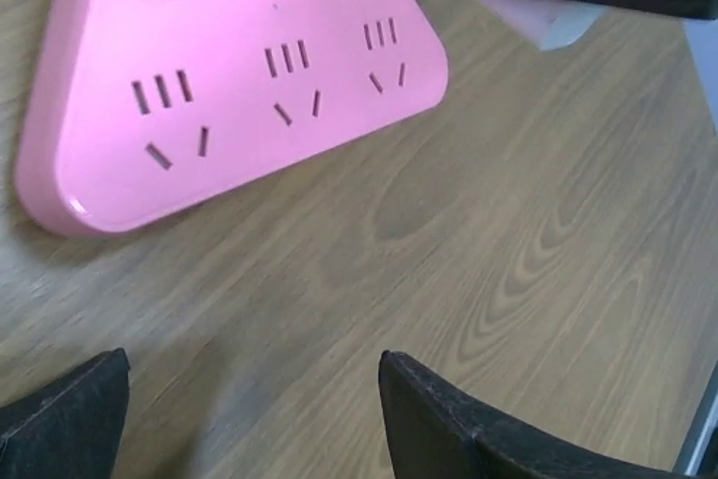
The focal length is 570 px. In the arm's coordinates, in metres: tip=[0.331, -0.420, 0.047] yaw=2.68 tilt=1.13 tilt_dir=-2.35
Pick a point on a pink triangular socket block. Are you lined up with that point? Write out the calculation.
Pink triangular socket block: pixel (200, 69)
Spot straight below the gripper: (202, 364)
Error right in the picture ~ -0.020 m
Error up in the picture ~ 0.074 m
Picture right, in the arm's axes = (cos(yaw), sin(yaw)) = (cos(2.68), sin(2.68)) = (-0.895, 0.445)
Picture up, in the arm's axes = (-sin(yaw), cos(yaw)) = (-0.445, -0.895)
Move = error right * picture right + error up * picture up = -0.020 * (-0.895, 0.445) + 0.074 * (-0.445, -0.895) = (-0.015, -0.075) m
New position = tip + move = (0.331, -0.420) + (-0.015, -0.075) = (0.316, -0.495) m
Distance to move = sqrt((-0.015)**2 + (-0.075)**2) = 0.076 m
Lined up (within 0.02 m)? 0.076 >= 0.02, so no
